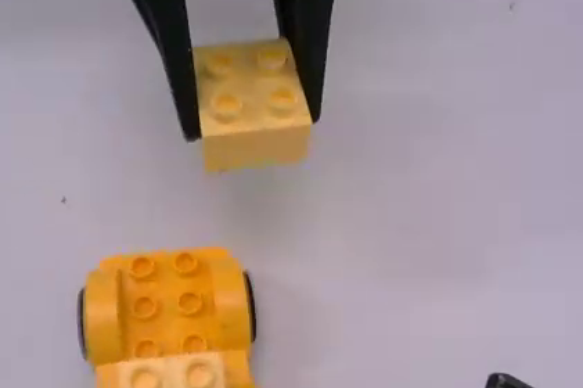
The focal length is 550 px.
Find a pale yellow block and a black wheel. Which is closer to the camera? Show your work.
Pale yellow block: at (255, 118), depth ≈ 15.8 cm
Black wheel: at (248, 286), depth ≈ 19.9 cm
Compare the depths: 15.8 < 19.9
Answer: pale yellow block
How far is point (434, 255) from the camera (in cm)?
22.7
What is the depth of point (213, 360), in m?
0.164
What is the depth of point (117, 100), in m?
0.279
